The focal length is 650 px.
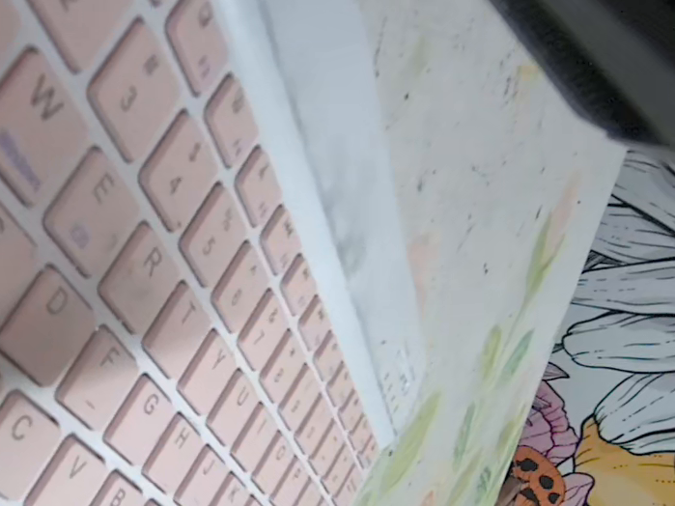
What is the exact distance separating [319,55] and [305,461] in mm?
113

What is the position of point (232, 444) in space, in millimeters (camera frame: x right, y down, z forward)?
(-26, 45, 161)

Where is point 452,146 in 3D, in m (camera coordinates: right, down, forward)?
(0.031, -0.029, 0.230)

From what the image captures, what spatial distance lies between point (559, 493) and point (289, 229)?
1.796ft

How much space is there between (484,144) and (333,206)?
99mm

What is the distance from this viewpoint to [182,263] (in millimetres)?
124

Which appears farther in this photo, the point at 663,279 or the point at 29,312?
the point at 663,279

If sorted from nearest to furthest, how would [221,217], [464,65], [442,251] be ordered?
[221,217] → [464,65] → [442,251]

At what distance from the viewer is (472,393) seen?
359 mm

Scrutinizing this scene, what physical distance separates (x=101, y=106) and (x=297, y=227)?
0.226 ft

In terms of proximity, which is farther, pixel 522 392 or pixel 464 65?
pixel 522 392

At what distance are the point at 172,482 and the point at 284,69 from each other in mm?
86

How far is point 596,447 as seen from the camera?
0.612 m

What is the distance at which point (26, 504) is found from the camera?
10.2 cm

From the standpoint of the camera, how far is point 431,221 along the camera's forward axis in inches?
9.27

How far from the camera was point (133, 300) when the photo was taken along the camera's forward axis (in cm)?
11.5

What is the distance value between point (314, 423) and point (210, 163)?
0.330ft

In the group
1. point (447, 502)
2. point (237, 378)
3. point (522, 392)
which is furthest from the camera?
point (522, 392)

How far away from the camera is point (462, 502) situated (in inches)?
17.06

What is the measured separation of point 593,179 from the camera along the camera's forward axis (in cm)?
43.8

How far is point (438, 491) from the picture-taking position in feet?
1.203

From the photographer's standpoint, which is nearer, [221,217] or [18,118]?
[18,118]

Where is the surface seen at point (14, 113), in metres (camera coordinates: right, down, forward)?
(-0.044, -0.019, 0.084)
